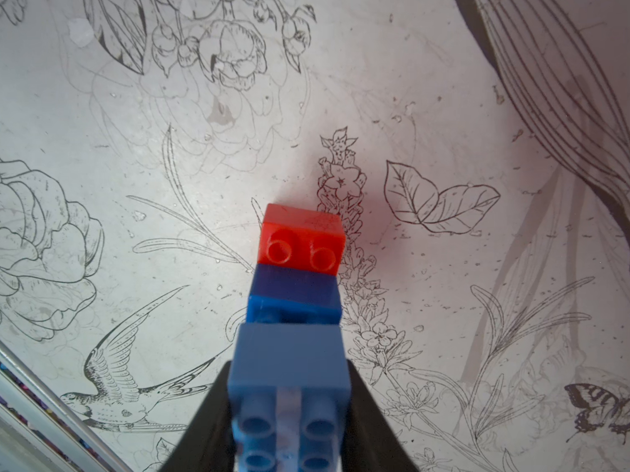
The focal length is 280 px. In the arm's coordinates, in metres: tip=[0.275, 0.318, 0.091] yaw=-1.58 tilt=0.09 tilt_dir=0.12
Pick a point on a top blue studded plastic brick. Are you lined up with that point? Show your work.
Top blue studded plastic brick: pixel (290, 362)
Spot straight below the gripper: (289, 378)
Offset right in the image ≈ 0.000 m
Offset up in the image ≈ 0.020 m
Image right, in the arm's axes = (cos(yaw), sin(yaw)) = (cos(-1.58), sin(-1.58)) = (-0.009, -1.000)
Image up, in the arm's axes = (-sin(yaw), cos(yaw)) = (1.000, -0.009)
Move = offset right × image right + offset up × image up = 0.000 × (-0.009, -1.000) + 0.020 × (1.000, -0.009) = (0.020, 0.000) m
Target = tip + move = (0.275, 0.318) + (0.020, 0.000) = (0.295, 0.318) m
Distance to move = √(0.020² + 0.000²) = 0.02000 m
Lined up (within 0.02 m)? 0.02000 ≥ 0.02, so no
